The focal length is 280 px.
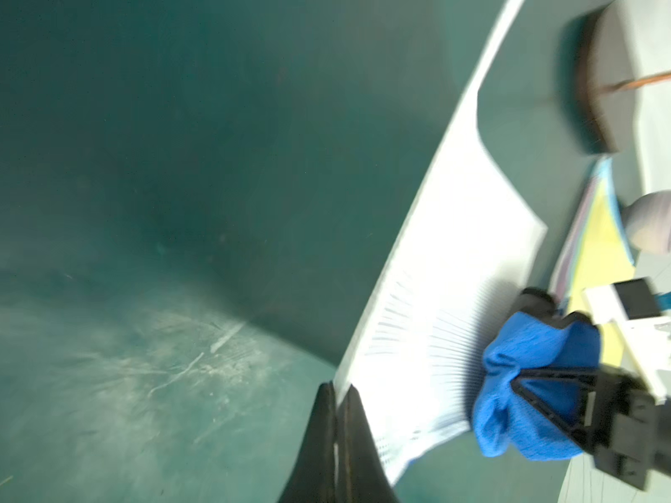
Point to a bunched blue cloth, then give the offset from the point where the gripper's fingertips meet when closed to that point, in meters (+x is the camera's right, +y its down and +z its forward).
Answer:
[498,406], offset (0.151, 0.088, 0.167)

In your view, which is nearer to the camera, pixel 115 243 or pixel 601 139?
pixel 115 243

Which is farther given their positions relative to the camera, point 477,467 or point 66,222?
point 477,467

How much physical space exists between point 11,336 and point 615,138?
58.9 centimetres

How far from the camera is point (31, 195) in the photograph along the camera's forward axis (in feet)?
0.351

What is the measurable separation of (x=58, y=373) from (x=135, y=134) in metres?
0.098

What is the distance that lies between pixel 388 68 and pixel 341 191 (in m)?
0.081

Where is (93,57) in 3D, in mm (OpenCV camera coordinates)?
(-93, -70, 109)

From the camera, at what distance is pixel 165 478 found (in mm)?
149

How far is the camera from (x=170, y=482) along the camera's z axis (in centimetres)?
15.0

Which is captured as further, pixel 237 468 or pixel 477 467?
pixel 477 467

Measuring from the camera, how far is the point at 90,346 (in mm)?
124

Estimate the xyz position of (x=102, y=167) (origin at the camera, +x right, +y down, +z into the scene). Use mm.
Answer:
(-94, -32, 116)

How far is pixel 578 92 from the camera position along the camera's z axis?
0.323 m

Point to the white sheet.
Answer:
(444,305)

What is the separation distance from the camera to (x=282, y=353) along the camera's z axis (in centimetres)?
17.2

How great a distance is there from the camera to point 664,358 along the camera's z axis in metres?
0.215

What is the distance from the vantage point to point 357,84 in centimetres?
16.9

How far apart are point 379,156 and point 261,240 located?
0.093 meters
